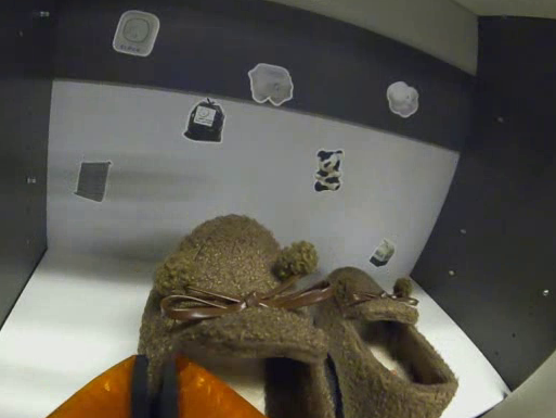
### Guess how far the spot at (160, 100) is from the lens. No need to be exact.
It's about 282 millimeters away.

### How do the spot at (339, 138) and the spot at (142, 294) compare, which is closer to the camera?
The closer one is the spot at (142, 294).

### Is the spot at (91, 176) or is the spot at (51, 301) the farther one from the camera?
The spot at (91, 176).

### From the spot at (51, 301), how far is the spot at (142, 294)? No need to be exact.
~90 millimeters

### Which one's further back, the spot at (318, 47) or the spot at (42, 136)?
Looks like the spot at (318, 47).

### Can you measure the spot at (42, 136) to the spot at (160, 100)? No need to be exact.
114 millimeters

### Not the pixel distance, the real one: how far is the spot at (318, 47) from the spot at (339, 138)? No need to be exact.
Roughly 106 millimeters.

